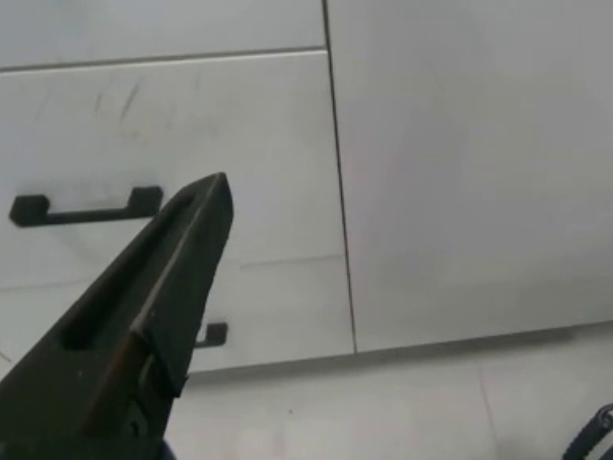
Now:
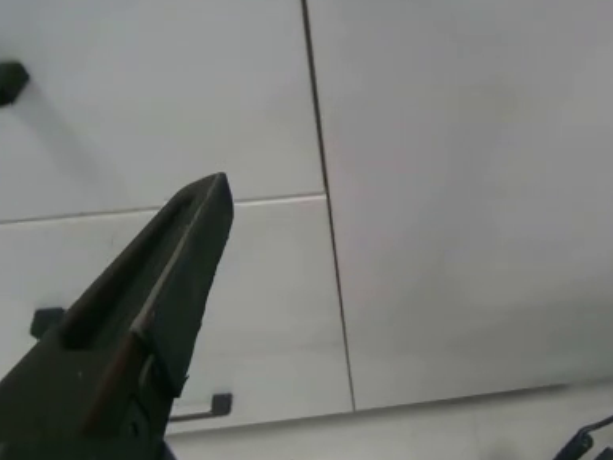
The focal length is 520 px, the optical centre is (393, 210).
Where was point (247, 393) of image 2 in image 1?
[244, 330]
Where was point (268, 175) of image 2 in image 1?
[264, 17]
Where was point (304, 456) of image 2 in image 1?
[304, 406]
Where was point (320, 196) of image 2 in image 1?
[320, 50]
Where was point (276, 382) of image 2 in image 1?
[273, 310]
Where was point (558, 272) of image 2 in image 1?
[569, 173]
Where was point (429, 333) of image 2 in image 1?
[433, 250]
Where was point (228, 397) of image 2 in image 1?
[223, 327]
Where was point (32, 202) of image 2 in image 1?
[10, 45]
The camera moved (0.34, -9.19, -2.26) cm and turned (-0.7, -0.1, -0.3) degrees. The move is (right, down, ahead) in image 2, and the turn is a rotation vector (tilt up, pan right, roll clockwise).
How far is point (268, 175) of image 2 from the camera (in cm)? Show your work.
In image 1: (264, 17)
Lens distortion: small
Corrected for the turn = (264, 17) rotated by (0.7, 0.1, 0.3) degrees = (265, 9)
Disparity in y = 9 − 175 = -166 px
Pixels from centre = 9 − 210 = -201 px
Depth = (focal length × move down − pixels from centre × move ahead) ÷ disparity = (520 × (-9.19) − (-201) × (-2.26)) ÷ (-166) = (-4778.8 − 454.26) ÷ (-166) = -5233.06 ÷ (-166) = 31.5 cm
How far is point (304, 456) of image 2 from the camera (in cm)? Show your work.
In image 1: (304, 406)
Lens distortion: small
Corrected for the turn = (304, 406) rotated by (0.7, 0.1, 0.3) degrees = (304, 398)
Disparity in y = 398 − 456 = -58 px
Pixels from centre = 398 − 210 = 188 px
Depth = (focal length × move down − pixels from centre × move ahead) ÷ disparity = (520 × (-9.19) − 188 × (-2.26)) ÷ (-58) = (-4778.8 − (-424.88)) ÷ (-58) = -4353.92 ÷ (-58) = 75.1 cm
